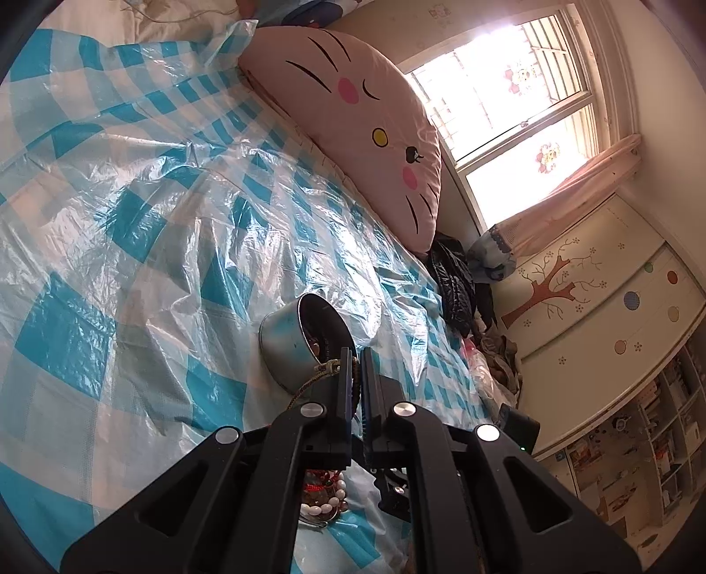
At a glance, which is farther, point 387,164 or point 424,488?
point 387,164

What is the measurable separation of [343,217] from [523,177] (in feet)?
4.610

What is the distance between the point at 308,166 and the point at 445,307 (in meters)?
0.756

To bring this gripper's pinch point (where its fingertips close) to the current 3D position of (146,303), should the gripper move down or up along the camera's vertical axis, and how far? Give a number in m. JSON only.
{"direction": "up", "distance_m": 0.024}

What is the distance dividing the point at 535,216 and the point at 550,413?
1161 mm

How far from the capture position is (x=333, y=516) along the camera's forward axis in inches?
6.05

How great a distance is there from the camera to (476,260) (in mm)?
1548

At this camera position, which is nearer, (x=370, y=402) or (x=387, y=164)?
(x=370, y=402)

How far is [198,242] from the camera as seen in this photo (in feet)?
0.690

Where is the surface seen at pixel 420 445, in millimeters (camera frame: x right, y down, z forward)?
(18, 41, 61)

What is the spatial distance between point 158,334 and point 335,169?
812 millimetres

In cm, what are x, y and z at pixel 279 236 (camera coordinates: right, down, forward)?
(-9.2, -6.7, 34.3)

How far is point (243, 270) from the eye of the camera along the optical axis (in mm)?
255

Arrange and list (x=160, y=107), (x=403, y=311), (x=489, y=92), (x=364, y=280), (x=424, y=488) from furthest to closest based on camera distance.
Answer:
(x=489, y=92) → (x=403, y=311) → (x=364, y=280) → (x=160, y=107) → (x=424, y=488)

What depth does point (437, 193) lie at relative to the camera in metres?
1.079

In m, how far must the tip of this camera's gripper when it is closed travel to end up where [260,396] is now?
0.110

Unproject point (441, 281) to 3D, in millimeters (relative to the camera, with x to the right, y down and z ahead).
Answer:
(382, -25, 1110)

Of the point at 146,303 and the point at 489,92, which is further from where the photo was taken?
the point at 489,92

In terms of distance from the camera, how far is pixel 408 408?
7.8 centimetres

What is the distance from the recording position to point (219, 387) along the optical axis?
16.7cm

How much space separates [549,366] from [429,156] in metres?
1.382

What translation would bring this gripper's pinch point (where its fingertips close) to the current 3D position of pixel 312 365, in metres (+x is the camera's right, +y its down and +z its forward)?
(-0.032, 0.030, 0.088)

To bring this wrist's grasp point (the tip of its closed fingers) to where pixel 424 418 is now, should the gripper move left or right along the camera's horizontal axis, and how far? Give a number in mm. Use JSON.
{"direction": "right", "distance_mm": 22}

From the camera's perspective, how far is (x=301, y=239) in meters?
0.418

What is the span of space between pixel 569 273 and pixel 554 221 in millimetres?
440

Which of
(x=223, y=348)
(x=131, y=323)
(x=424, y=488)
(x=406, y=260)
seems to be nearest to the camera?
(x=424, y=488)

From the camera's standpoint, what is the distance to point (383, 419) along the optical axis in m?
0.078
